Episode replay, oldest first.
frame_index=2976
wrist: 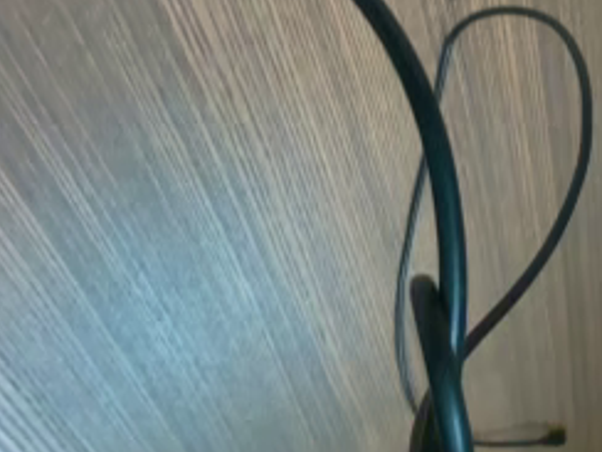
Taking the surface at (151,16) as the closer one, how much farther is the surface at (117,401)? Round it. Roughly 9 cm.
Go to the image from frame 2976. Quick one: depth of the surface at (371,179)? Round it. The depth is 38 cm.
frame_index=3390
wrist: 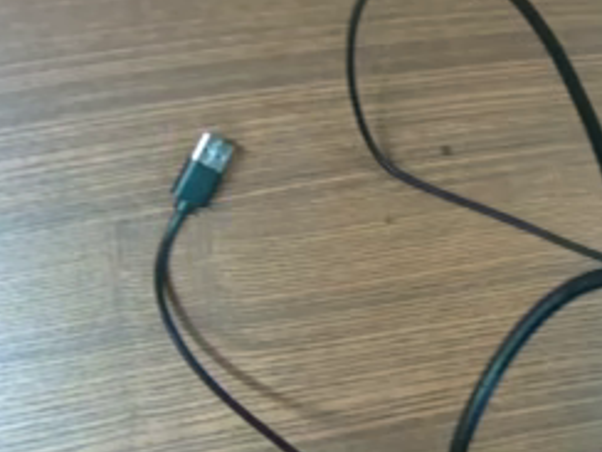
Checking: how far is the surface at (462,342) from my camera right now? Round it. 35 cm or so.
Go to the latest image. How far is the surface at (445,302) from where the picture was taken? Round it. I'd estimate 35 cm.
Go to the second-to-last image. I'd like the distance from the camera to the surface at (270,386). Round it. I'd say 43 cm.
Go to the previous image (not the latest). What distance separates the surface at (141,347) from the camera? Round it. Somewhere near 39 cm.
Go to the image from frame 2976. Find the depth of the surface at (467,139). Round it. I'd estimate 39 cm.
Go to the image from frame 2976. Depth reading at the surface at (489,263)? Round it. Maybe 43 cm.
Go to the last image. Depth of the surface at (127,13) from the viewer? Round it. About 36 cm from the camera.
